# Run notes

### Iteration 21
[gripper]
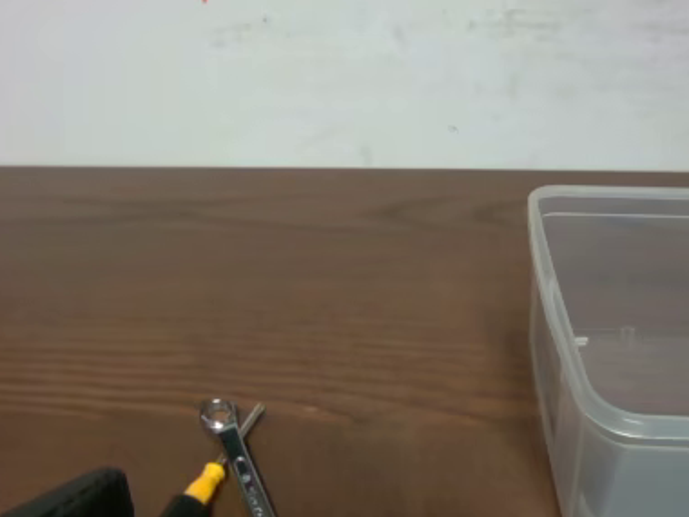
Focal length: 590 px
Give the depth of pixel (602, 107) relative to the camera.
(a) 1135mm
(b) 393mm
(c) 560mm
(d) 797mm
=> (c)
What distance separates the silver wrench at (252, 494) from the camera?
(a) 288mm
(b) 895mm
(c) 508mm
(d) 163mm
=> (a)
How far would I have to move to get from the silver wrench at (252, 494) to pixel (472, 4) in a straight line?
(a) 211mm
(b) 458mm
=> (b)
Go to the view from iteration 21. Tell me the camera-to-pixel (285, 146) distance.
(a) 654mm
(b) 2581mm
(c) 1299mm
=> (a)

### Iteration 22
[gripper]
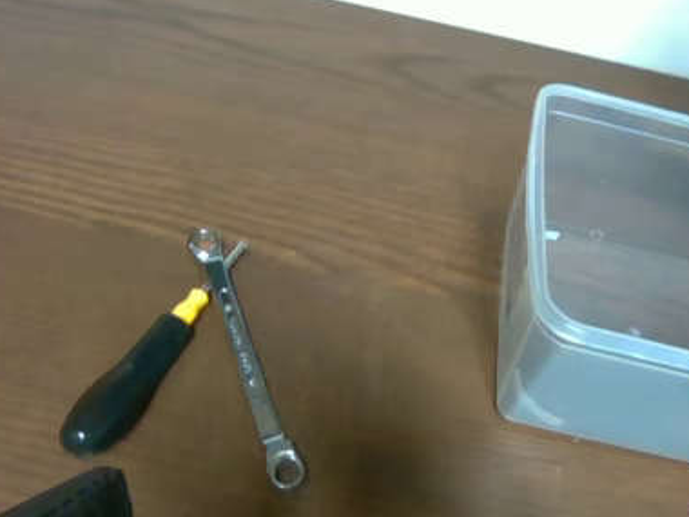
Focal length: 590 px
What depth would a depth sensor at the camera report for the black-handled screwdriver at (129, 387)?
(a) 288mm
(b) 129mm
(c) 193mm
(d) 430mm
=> (a)
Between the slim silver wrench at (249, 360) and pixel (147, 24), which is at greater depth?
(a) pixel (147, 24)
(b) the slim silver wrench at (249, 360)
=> (a)
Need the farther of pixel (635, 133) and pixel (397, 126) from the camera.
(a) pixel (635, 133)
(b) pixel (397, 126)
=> (b)
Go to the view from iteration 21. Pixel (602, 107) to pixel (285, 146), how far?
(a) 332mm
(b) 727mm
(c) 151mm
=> (a)
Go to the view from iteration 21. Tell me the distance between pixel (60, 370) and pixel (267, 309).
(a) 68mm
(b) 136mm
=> (b)
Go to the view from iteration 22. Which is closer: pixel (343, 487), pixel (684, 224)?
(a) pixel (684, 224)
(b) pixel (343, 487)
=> (b)
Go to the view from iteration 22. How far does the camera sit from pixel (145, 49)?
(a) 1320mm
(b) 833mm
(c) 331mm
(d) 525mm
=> (d)
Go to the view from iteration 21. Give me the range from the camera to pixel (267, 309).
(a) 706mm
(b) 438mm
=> (b)
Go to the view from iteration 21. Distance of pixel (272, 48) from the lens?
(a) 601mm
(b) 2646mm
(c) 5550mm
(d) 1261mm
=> (a)
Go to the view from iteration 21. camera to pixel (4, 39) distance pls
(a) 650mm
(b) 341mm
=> (a)
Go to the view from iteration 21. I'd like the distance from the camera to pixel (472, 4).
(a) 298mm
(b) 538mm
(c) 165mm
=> (b)
